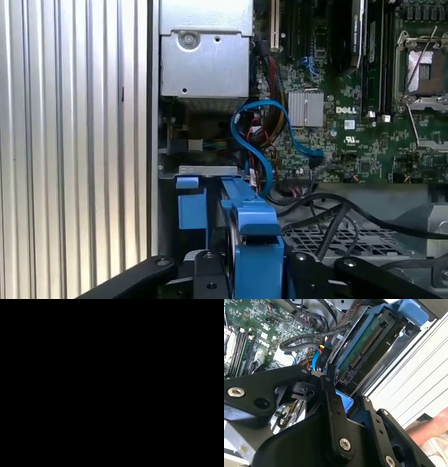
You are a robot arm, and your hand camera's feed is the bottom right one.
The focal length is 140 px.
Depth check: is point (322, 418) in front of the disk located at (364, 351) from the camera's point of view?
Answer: Yes.
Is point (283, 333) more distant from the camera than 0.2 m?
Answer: Yes.
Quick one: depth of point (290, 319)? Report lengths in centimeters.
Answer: Approximately 29.8 cm.
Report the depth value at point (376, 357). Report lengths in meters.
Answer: Approximately 0.173 m.
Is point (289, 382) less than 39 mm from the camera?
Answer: No.
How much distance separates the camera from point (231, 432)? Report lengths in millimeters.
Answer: Approximately 62 mm.
